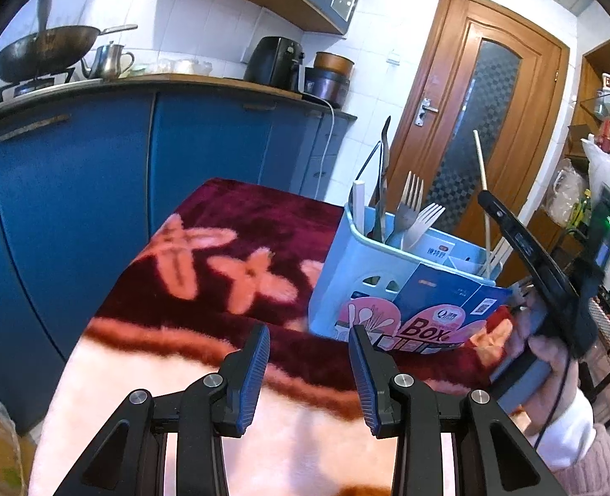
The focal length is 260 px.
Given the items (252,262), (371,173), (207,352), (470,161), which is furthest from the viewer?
(371,173)

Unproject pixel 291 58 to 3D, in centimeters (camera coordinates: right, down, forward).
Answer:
(-6.8, -86.6, 94.3)

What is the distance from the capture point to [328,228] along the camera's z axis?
0.42 meters

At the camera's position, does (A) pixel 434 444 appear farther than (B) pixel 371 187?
No

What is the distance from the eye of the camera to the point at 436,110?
1172mm

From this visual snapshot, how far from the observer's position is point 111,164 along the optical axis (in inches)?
16.24

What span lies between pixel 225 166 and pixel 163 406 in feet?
2.58

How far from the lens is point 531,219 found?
0.99 meters

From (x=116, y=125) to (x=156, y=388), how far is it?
0.51 meters

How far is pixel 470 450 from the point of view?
43 mm

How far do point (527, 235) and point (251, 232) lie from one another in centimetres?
31.5

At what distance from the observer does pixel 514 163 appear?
104.3 cm

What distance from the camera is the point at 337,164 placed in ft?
5.20

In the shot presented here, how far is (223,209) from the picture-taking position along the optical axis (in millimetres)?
380

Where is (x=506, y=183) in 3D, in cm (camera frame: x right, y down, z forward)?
(114.0, -38.9, 111.2)

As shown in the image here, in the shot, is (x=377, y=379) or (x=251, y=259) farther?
(x=251, y=259)

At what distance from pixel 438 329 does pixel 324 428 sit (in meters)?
0.14

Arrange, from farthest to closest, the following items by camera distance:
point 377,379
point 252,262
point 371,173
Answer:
point 371,173
point 252,262
point 377,379

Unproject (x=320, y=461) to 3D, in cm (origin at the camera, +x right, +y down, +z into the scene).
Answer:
(0.9, 14.2, 12.9)

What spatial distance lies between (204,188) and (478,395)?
0.46 meters

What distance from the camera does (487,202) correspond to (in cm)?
20.8

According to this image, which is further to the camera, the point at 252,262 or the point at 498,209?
the point at 252,262

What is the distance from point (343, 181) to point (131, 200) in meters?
1.32
